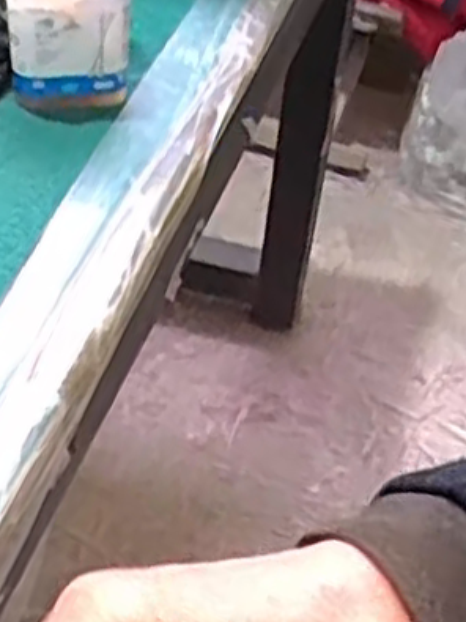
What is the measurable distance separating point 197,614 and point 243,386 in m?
1.03

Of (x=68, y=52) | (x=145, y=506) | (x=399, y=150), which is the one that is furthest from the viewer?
(x=399, y=150)

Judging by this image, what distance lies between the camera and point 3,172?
0.51 meters

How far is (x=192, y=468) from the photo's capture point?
1147 millimetres

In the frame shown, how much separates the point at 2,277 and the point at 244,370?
0.83m

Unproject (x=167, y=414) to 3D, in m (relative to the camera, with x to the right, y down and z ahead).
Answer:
(-0.077, 0.122, 1.211)

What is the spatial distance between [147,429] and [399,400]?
0.31 meters

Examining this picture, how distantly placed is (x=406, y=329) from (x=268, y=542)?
0.37m

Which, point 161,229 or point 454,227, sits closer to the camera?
point 161,229

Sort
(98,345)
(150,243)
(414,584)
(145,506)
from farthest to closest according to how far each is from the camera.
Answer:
(145,506)
(150,243)
(98,345)
(414,584)

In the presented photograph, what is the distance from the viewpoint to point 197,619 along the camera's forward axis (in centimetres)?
21.6

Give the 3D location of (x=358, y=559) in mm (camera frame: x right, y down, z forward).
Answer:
(28, 56, 236)

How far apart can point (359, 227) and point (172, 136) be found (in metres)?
1.00

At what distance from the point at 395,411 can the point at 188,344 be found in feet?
0.87

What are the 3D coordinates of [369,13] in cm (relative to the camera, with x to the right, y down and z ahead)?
(19.0, -41.7, 147.7)

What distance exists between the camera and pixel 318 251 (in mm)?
1466

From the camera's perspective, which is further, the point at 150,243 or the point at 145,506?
the point at 145,506

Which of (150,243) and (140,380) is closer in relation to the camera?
(150,243)

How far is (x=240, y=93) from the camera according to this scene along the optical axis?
1.989ft

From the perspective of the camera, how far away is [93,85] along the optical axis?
0.56m

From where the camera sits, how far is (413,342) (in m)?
1.35

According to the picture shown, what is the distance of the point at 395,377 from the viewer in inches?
51.61

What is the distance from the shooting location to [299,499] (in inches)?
45.22
